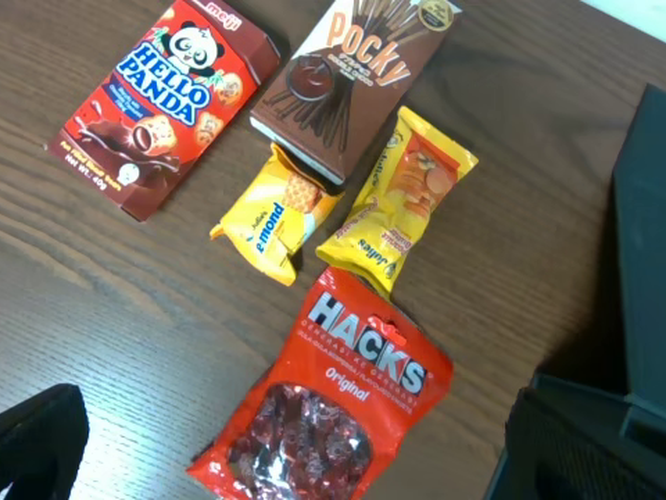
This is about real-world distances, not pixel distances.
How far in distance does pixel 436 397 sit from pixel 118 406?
20.9 cm

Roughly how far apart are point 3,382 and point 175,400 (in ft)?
0.366

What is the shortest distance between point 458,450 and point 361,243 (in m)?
0.164

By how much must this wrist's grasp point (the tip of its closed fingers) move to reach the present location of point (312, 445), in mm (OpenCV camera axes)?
(-3, 87, 184)

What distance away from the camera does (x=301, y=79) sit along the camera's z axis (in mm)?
296

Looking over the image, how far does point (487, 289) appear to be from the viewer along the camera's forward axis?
0.335 meters

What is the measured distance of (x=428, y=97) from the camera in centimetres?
33.8

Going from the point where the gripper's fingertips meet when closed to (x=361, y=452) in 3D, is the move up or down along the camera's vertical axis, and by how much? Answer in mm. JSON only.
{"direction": "down", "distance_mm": 92}

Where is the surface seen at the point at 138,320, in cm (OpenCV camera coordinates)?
(-13.0, 4.7, 29.1)

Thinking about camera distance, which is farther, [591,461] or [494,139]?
[494,139]

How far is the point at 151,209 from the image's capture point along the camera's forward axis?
0.273 meters

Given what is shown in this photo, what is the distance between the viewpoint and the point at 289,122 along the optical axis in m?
0.293

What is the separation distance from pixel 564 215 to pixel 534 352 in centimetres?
10.3

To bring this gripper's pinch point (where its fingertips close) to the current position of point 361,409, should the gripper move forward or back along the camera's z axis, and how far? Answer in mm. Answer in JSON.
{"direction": "forward", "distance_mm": 188}

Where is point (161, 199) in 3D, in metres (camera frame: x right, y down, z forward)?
(-0.108, -0.032, 0.275)

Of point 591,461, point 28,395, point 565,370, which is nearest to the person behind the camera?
point 591,461

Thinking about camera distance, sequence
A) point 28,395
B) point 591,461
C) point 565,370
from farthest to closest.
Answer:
point 565,370, point 28,395, point 591,461

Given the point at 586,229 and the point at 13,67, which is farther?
the point at 586,229

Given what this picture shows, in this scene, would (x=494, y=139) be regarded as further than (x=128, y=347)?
Yes

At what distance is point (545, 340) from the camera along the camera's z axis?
13.40 inches

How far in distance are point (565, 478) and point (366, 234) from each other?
21.6cm

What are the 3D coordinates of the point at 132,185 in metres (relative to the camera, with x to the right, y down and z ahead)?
(-0.119, -0.038, 0.258)

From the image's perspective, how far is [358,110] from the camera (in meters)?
0.300

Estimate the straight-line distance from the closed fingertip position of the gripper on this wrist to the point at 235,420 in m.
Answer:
0.209

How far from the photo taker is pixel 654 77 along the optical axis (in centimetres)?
37.4

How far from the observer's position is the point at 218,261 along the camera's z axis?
0.992 ft
